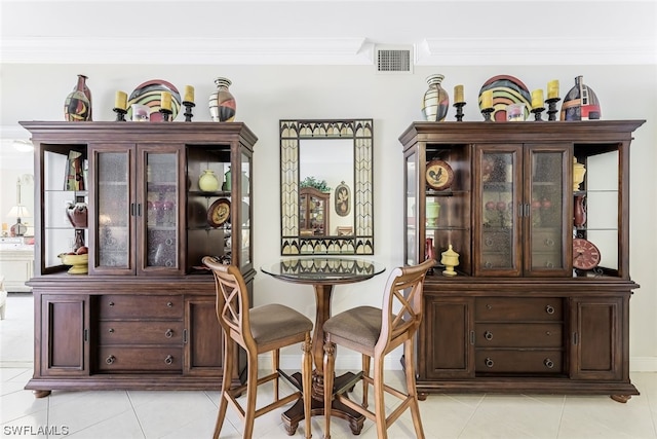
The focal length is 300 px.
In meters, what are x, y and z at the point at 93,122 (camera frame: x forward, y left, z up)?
(2.18, 1.70, 0.70)

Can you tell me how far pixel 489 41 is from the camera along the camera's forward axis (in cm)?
261

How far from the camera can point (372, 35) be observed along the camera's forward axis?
8.37 ft

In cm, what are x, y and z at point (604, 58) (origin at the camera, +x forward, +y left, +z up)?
(264, -242, 141)

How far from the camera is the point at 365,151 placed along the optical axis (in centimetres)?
267

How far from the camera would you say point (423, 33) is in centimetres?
253

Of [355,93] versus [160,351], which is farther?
[355,93]

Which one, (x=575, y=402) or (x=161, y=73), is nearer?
(x=575, y=402)

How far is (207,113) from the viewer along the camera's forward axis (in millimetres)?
2711

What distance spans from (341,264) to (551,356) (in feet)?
5.66

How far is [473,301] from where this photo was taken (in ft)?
7.33

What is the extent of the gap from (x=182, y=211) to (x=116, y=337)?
108 cm

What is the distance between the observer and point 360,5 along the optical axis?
7.22 feet

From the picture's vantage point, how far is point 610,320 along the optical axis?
87.1 inches

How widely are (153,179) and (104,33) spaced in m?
1.39

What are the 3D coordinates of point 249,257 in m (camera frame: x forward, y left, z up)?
(2.64, 0.69, -0.33)

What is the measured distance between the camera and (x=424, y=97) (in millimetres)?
2348

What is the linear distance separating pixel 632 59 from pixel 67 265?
5221mm

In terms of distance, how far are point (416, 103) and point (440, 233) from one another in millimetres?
1175

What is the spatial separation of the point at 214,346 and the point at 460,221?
2.14m

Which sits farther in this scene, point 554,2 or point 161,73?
point 161,73
